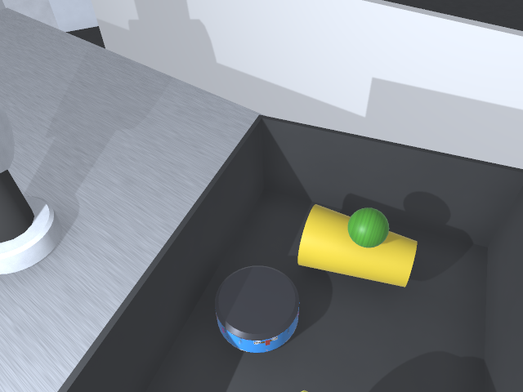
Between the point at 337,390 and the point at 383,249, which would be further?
the point at 383,249

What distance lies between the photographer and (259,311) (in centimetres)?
40.3

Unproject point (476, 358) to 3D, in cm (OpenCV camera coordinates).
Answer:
(20.8, 15.7, 40.0)

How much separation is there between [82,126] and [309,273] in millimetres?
473

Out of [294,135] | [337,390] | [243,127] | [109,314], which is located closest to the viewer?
[337,390]

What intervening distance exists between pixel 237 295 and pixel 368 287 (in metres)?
0.15

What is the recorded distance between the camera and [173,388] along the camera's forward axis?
0.39 m

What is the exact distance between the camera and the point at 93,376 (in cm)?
29.9

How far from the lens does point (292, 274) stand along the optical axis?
0.47 metres

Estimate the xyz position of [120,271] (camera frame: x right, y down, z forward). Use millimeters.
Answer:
(-166, 89, 488)

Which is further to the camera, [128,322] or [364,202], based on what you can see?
[364,202]

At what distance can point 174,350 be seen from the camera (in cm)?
41.4

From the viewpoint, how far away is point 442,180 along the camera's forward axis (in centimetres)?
45.8

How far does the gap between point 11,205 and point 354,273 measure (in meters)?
0.39

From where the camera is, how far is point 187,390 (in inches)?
15.18

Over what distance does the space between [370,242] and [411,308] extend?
10.3cm

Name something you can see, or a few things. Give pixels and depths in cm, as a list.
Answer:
- ball [368, 227]: 39.2 cm

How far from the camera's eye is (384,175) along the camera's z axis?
19.04 inches
